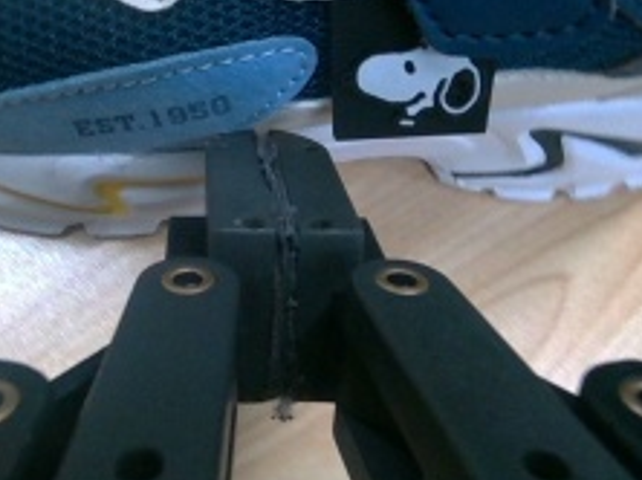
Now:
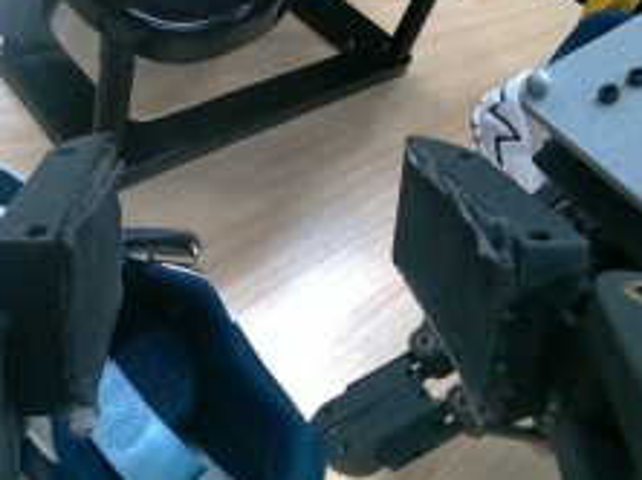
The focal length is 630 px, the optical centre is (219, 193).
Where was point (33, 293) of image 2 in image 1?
on the gripper
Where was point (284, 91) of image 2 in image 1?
out of view
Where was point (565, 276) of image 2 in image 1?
on the gripper
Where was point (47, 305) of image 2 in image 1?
on the gripper
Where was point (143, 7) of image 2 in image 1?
out of view
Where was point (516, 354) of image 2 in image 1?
on the gripper
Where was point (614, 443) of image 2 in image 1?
on the gripper
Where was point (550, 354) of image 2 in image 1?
on the gripper
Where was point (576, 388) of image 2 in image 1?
on the gripper
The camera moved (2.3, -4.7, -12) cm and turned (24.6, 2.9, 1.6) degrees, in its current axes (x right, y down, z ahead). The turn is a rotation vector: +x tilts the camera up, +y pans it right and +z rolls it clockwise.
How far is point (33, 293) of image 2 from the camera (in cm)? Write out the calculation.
In image 1: it moves with the camera, so can't triangulate
Depth ≈ 7.7 cm
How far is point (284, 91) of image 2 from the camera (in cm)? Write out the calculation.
In image 1: out of view, so can't triangulate
Depth ≈ 39.8 cm
